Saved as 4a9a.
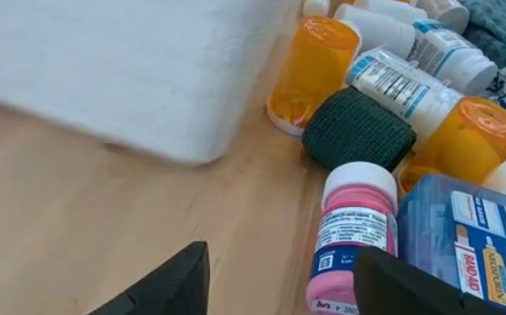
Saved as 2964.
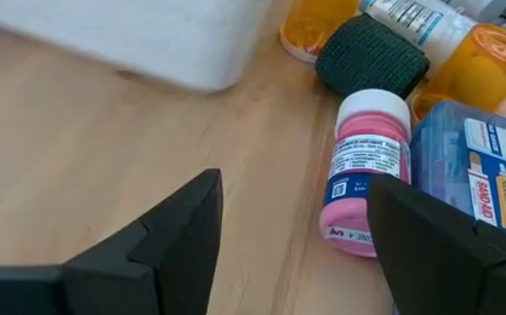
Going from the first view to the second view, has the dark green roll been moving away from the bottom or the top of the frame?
the bottom

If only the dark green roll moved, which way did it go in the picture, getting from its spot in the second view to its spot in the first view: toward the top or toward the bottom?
toward the bottom

